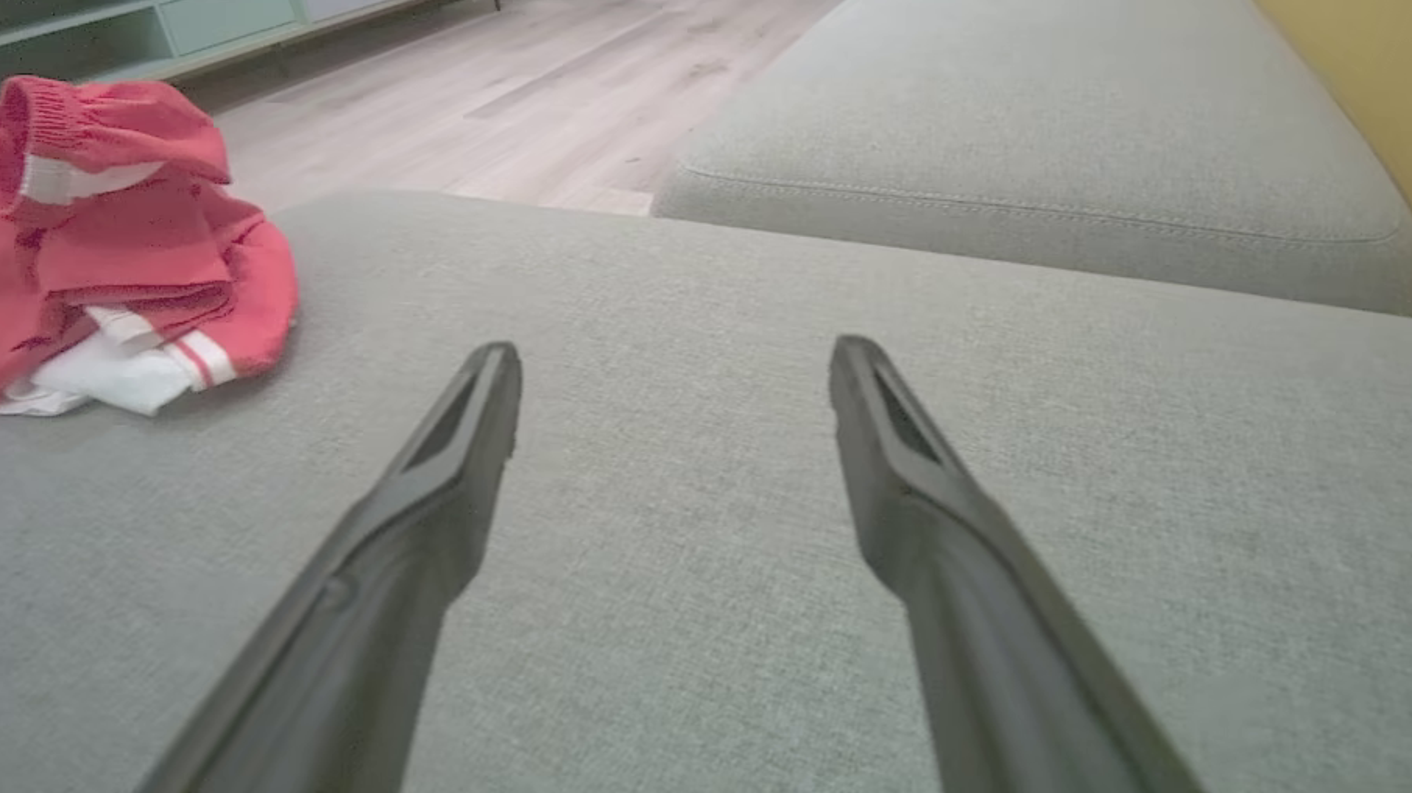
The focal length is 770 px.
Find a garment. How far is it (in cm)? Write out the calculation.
Pixel: (111, 299)
Endpoints: (96, 397), (101, 84)
Span in the image = √((101 − 96)² + (397 − 84)²) = 313 px
Real span ≈ 15.2 cm
Depth = focal length × real span / span in the image = 770 × 15.2 / 313 = 37.4 cm
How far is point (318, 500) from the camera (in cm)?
28.3
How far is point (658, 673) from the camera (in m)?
0.212
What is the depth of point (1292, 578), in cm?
21.3
